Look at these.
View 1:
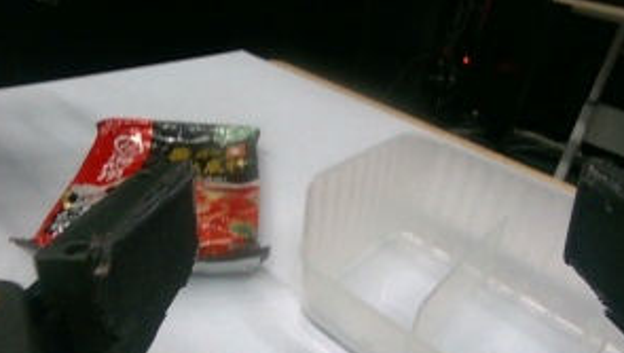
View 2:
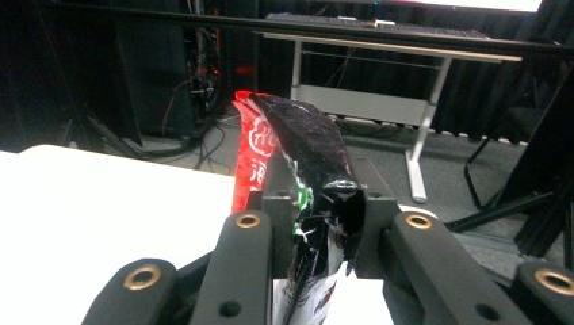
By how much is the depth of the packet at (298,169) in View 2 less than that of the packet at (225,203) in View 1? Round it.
25 centimetres.

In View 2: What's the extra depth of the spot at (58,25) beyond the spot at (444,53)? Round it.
Roughly 21 centimetres.

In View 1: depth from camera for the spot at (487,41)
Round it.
Roughly 216 centimetres.

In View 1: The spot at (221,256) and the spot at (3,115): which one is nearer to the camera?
The spot at (221,256).

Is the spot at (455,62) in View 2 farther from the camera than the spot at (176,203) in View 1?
Yes.

